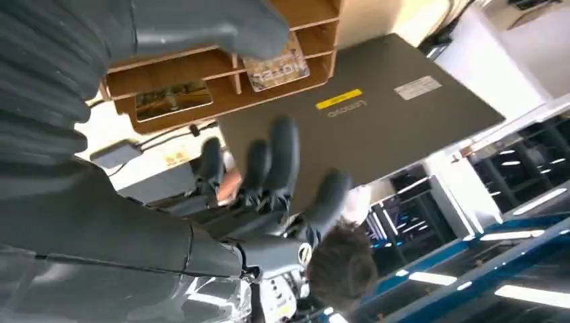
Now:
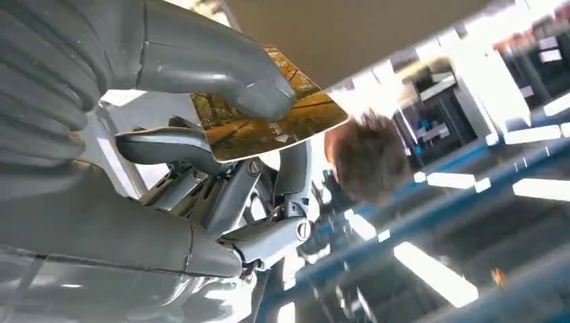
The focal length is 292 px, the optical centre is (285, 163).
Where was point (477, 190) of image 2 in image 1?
[458, 287]
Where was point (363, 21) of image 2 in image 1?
[332, 151]
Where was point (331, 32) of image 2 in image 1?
[305, 158]
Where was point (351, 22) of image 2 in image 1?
[322, 151]
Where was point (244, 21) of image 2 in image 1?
[234, 140]
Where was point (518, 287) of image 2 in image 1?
out of view
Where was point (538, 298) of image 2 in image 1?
out of view
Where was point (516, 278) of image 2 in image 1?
out of view
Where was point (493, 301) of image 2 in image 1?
out of view
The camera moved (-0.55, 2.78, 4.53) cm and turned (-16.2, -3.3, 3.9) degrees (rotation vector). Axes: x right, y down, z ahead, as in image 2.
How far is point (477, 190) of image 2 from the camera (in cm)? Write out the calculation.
Match in image 1: (458, 287)
Lens distortion: small
Without the rotation = (458, 287) rotated by (16.2, 3.3, -3.9) degrees = (473, 189)
Parallax in x = 473 - 477 = -4 px, too small to triangulate
Estimated depth ≈ 398.8 cm
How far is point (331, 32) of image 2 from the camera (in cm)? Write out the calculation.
Match in image 1: (305, 158)
Lens distortion: small
Without the rotation = (305, 158) rotated by (16.2, 3.3, -3.9) degrees = (320, 70)
Parallax in y = 70 - 32 = 38 px
Pixels from centre = 70 - 163 = -93 px
Depth = (focal length × move down - pixels from centre × move ahead) / parallax = (292 × 2.78 - (-93) × 4.53) / 38 = (811.76 - (-421.29)) / 38 = 1233.05 / 38 = 32.4 cm
